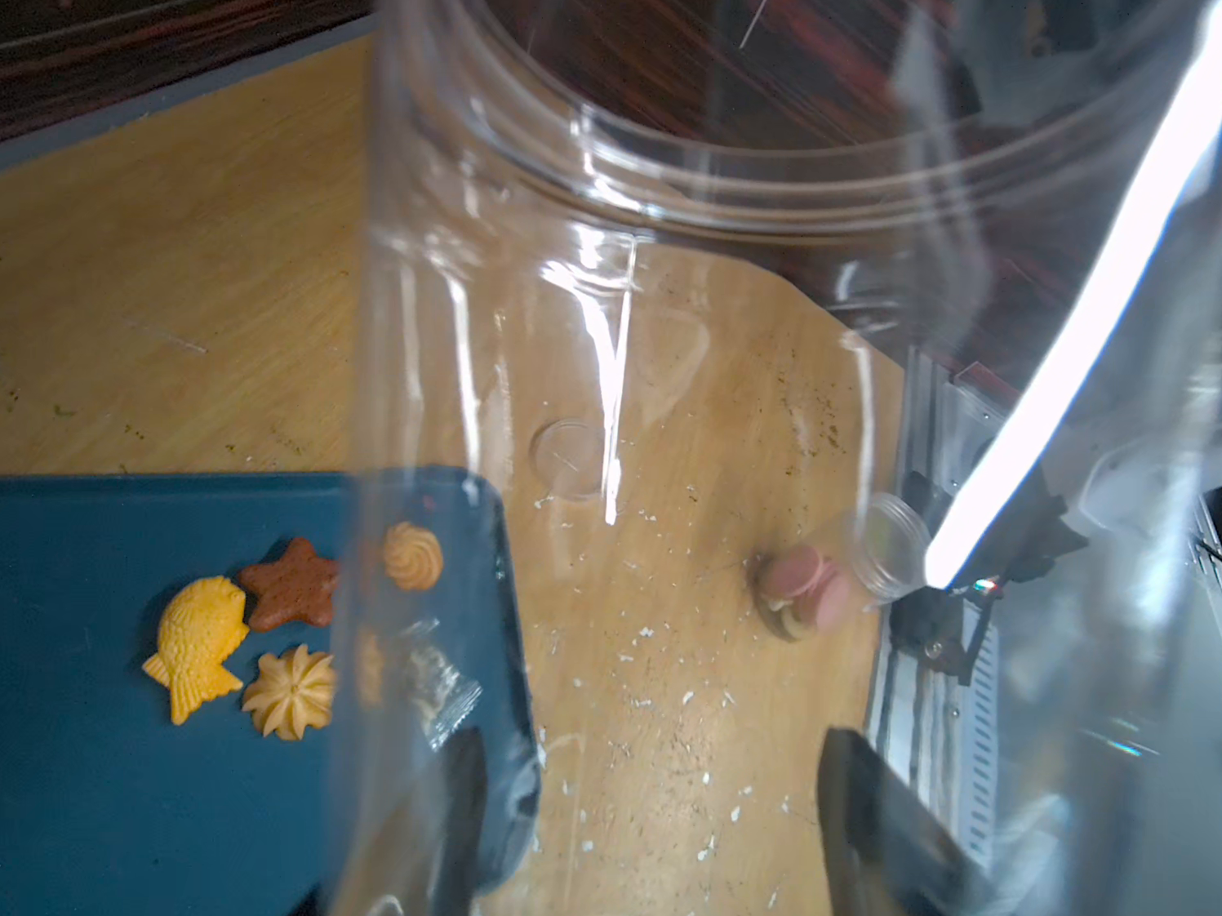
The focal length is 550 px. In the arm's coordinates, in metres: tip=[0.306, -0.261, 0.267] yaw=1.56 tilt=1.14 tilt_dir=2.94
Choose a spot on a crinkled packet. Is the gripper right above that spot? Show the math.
Crinkled packet: pixel (442, 693)
Spot straight below the gripper: (446, 842)
Gap right in the image ≈ -0.016 m
Gap up in the image ≈ 0.068 m
Image right, in the arm's axes = (cos(yaw), sin(yaw)) = (cos(1.56), sin(1.56)) = (0.011, 1.000)
Image up, in the arm's axes = (-sin(yaw), cos(yaw)) = (-1.000, 0.011)
Move = gap right × image right + gap up × image up = -0.016 × (0.011, 1.000) + 0.068 × (-1.000, 0.011) = (-0.068, -0.015) m
Target = tip + move = (0.306, -0.261) + (-0.068, -0.015) = (0.238, -0.276) m
Distance to move = √((-0.068)² + (-0.015)²) = 0.070 m
Lined up (within 0.02 m)? 0.070 ≥ 0.02, so no
